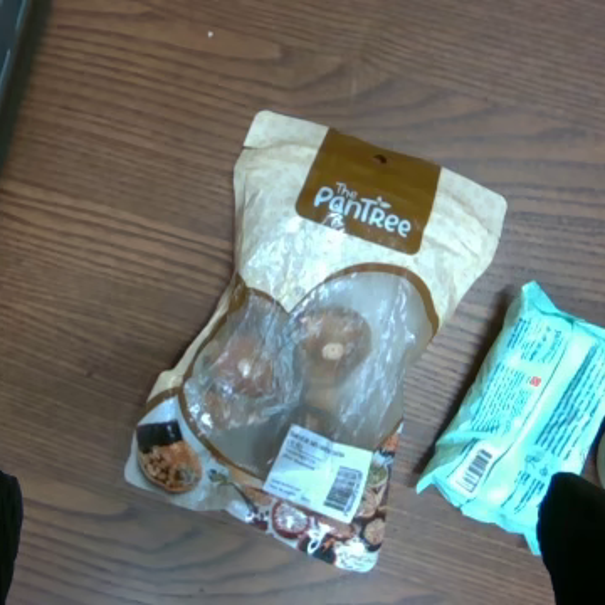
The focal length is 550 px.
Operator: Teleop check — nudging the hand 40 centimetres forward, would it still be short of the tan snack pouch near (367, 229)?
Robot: no
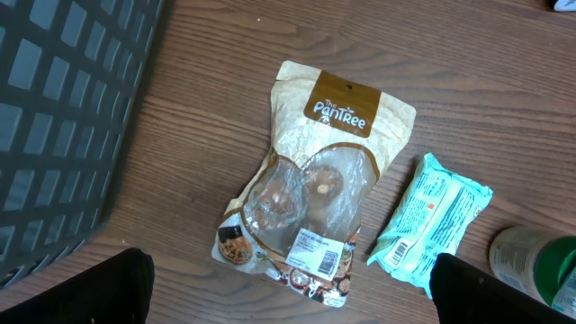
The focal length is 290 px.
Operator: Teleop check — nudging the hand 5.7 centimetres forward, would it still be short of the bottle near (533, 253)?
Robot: yes
